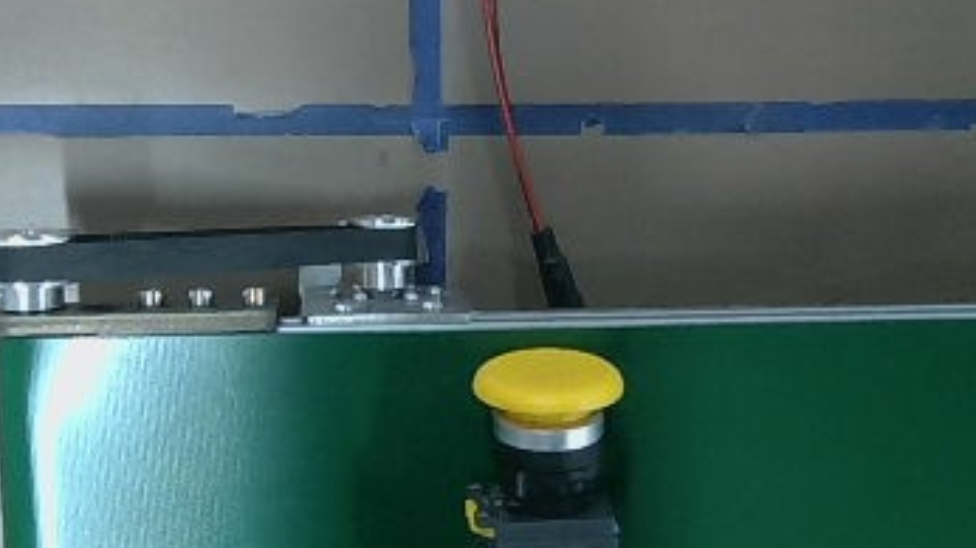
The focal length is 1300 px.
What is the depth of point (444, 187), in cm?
42.5
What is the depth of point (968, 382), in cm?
36.3
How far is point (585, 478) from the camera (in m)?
0.35
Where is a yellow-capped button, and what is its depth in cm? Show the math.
Pixel: (543, 388)
Endpoints: (475, 388), (621, 388)
Size in the image = 621 - 475 = 146 px
Actual size ≈ 3.9 cm
Distance from the camera = focal length × actual size / size in the image = 1300 × 3.9 / 146 = 34.7 cm
